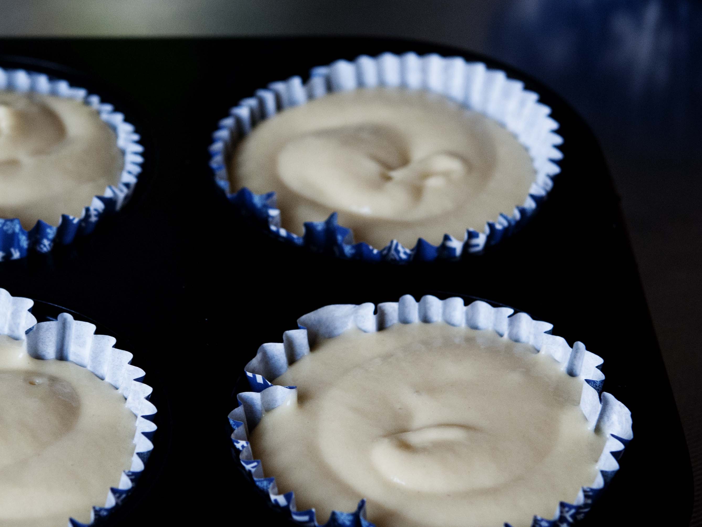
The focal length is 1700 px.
distance from camera to the pale yellow batter seen at <430, 433> (centimeters) = 28.8
